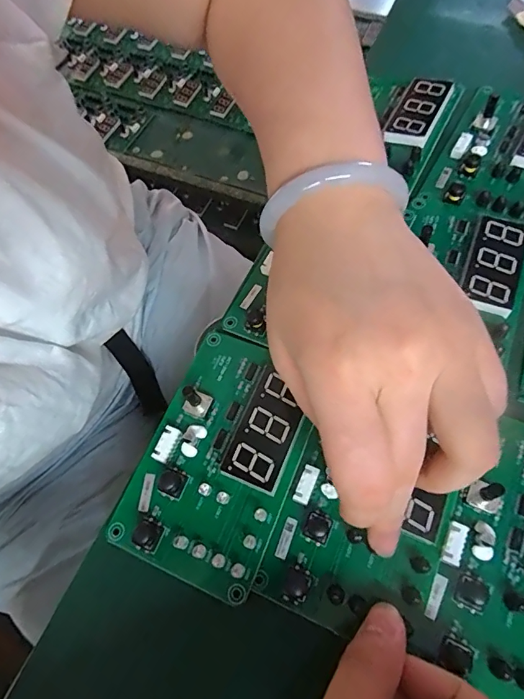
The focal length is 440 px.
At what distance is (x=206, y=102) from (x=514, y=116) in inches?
26.94

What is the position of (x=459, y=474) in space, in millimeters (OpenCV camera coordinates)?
(71, 45, 160)

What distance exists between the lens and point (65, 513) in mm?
389

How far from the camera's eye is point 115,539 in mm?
217

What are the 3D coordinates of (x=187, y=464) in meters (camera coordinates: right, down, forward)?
(-0.038, 0.059, 0.228)

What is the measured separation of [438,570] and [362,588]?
35mm

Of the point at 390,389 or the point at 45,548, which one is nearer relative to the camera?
the point at 390,389

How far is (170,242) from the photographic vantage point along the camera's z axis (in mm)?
452

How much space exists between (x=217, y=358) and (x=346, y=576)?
127mm

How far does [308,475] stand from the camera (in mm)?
215

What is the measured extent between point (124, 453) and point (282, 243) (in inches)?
12.31

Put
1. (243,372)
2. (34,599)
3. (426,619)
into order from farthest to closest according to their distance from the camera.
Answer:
(34,599)
(243,372)
(426,619)

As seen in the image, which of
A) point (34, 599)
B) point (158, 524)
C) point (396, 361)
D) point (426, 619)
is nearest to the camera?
point (396, 361)

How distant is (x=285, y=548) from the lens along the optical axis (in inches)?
8.20

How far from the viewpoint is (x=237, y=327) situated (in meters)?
0.262

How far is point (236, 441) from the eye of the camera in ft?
0.726

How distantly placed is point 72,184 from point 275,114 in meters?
0.135

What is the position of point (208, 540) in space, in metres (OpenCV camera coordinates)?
(-0.026, 0.091, 0.212)

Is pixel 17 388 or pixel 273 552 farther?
pixel 17 388

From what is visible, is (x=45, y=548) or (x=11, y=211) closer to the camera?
(x=11, y=211)

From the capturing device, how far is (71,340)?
30.3 centimetres

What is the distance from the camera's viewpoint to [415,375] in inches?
5.81
